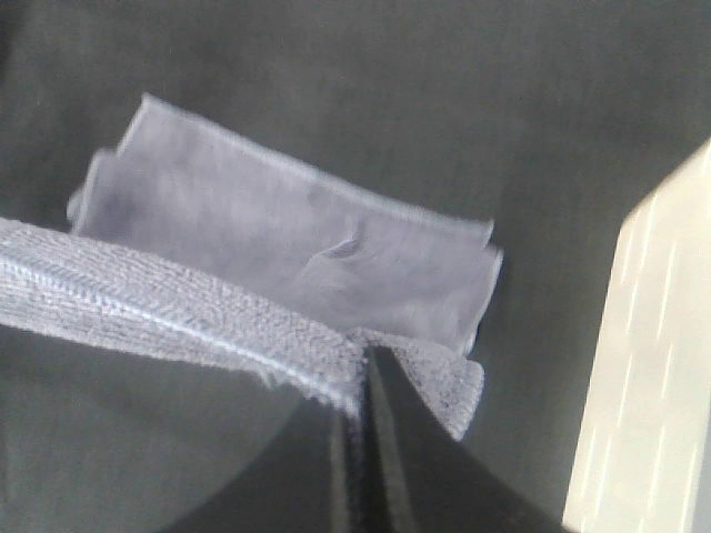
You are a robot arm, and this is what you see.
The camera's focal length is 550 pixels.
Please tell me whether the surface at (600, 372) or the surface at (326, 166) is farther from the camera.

the surface at (326, 166)

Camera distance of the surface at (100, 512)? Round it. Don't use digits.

forty centimetres

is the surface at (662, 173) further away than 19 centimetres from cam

yes

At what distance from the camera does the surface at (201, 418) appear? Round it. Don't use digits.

forty-one centimetres

